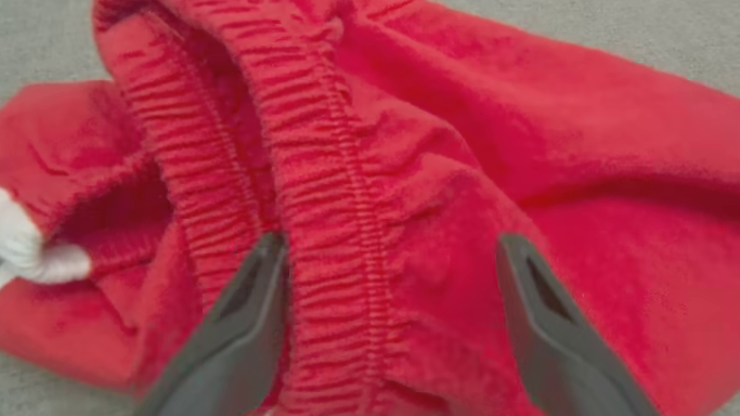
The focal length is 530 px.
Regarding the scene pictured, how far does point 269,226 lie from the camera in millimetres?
121

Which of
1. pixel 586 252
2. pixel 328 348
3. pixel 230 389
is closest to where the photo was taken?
pixel 230 389

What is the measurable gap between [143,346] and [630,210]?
0.439 ft

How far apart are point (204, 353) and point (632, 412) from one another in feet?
0.189

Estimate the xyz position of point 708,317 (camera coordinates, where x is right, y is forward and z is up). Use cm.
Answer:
(9.4, 14.1, -3.1)

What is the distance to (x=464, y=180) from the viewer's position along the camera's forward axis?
119mm

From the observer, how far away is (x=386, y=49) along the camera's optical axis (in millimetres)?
157

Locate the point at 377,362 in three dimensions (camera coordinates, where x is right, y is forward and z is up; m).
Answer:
(0.002, 0.108, -0.031)

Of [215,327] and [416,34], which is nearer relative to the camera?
[215,327]

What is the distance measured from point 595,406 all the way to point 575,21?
234 mm

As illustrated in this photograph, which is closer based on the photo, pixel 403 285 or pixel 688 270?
pixel 403 285

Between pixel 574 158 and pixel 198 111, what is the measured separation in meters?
0.099

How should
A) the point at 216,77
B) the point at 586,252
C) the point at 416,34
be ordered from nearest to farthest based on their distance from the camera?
the point at 216,77
the point at 586,252
the point at 416,34

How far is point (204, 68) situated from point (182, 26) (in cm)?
1.2

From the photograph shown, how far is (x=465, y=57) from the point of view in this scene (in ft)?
0.547

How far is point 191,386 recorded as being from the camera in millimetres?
71

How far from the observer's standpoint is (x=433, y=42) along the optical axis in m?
0.168

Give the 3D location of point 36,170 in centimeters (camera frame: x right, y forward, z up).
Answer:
(-7.7, 12.9, 0.9)

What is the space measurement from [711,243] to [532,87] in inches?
2.78

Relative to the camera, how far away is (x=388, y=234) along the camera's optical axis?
11.2 centimetres

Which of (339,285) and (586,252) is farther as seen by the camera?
(586,252)

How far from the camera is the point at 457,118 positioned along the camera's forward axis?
0.505 feet

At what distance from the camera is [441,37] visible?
17.0 centimetres
